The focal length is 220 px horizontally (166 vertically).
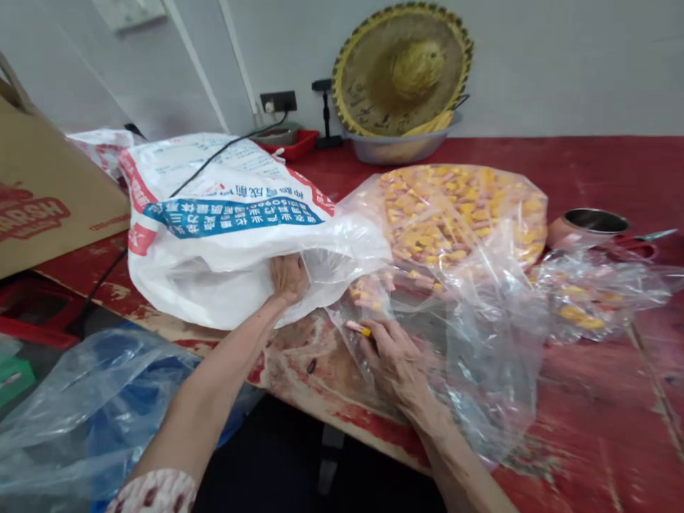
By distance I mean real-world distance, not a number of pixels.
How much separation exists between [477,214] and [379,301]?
314 millimetres

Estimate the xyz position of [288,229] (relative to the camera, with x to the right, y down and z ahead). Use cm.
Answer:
(-9.8, -6.3, 38.8)

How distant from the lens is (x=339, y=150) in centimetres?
97.5

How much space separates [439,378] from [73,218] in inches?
38.94

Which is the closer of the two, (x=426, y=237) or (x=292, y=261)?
(x=292, y=261)

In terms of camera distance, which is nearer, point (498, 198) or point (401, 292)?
point (401, 292)

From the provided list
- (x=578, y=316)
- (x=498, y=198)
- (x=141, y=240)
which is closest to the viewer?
(x=141, y=240)

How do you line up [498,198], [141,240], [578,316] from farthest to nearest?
[498,198] > [578,316] > [141,240]

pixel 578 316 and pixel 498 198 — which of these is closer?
pixel 578 316

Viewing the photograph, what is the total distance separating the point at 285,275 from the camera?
0.417 m

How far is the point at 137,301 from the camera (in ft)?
1.410

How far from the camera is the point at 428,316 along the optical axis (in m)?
0.418

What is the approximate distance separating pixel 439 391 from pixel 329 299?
0.733 feet

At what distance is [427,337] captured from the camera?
1.304 feet

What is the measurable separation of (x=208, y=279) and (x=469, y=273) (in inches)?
19.30

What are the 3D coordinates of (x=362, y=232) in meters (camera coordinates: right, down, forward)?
(0.035, -0.058, 0.436)

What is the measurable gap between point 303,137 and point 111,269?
3.028 ft

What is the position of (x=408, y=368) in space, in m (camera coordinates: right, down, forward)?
(0.083, 0.196, 0.318)

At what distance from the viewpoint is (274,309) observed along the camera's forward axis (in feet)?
1.149

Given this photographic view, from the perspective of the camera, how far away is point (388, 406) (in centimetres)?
32.4

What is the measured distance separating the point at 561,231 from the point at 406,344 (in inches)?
16.21

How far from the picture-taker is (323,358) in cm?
36.3

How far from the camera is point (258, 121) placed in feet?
3.352
